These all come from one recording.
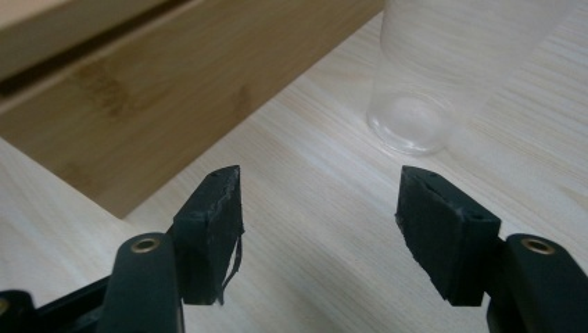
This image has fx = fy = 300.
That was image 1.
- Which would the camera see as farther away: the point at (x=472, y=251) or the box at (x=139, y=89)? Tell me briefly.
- The box at (x=139, y=89), it's more distant.
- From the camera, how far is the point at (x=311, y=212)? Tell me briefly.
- Looks like 14.4 centimetres.
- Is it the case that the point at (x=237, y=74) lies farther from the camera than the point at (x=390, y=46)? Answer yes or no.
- Yes.
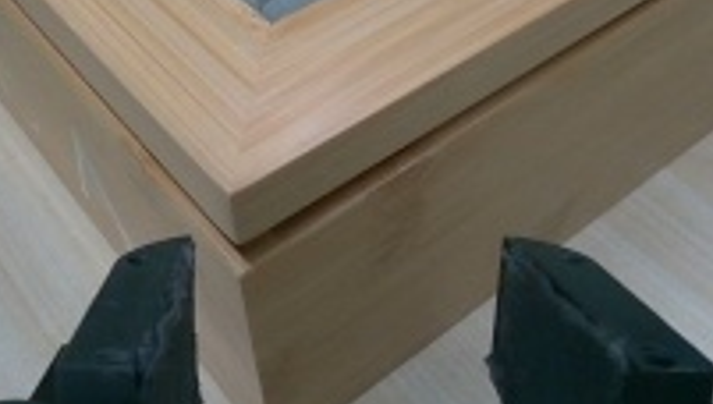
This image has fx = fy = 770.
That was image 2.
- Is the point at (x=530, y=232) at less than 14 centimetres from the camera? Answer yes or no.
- No.
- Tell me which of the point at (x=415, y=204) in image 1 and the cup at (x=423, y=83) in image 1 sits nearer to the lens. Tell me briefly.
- That's the point at (x=415, y=204) in image 1.
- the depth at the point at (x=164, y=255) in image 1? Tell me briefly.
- It's about 6.1 centimetres away.
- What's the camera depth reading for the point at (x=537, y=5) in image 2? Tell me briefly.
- 12.1 centimetres, roughly.
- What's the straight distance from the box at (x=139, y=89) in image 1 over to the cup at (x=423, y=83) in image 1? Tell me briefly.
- Close to 11.0 centimetres.
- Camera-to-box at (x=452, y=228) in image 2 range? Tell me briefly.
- Roughly 14.9 centimetres from the viewpoint.
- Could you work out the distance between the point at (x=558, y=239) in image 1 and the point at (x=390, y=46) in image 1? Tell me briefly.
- roughly 11.6 centimetres
